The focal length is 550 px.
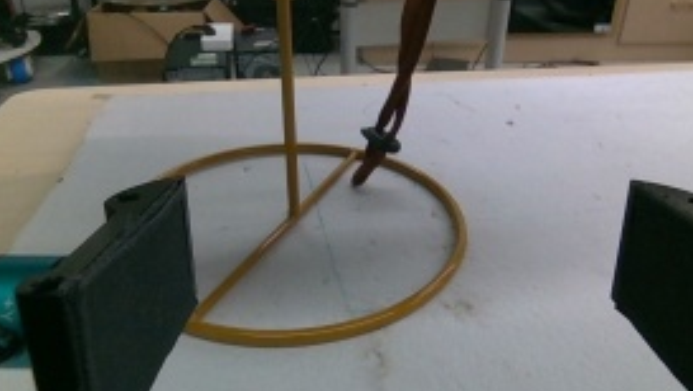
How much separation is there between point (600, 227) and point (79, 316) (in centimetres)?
26.9

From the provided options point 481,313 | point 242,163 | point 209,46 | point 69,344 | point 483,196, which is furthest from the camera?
point 209,46

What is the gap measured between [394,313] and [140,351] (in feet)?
0.486

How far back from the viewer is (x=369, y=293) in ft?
0.770

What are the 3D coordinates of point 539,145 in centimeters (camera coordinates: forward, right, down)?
(36.6, 12.9, -3.3)

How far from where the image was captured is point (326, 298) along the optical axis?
9.10 inches

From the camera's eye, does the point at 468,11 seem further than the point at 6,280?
Yes

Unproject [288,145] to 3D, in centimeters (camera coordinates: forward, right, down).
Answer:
(25.4, -2.7, -2.3)

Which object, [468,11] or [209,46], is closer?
[209,46]

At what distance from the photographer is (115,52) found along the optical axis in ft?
7.855

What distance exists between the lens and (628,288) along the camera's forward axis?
102 millimetres

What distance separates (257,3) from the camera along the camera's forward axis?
2764 millimetres

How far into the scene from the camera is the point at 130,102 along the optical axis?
435 millimetres

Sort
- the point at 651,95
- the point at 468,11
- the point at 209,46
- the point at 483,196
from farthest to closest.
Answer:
1. the point at 468,11
2. the point at 209,46
3. the point at 651,95
4. the point at 483,196

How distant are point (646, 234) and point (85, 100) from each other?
1.521 ft

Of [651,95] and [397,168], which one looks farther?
[651,95]

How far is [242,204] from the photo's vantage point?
0.981 ft

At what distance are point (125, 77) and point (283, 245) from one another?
2449 millimetres

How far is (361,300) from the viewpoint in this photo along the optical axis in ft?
0.755

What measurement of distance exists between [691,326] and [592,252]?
0.620 feet

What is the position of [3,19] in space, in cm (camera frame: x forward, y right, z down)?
(263.7, -165.5, -85.3)

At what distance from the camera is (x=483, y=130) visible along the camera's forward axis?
388 mm

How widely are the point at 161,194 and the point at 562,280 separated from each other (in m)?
0.199
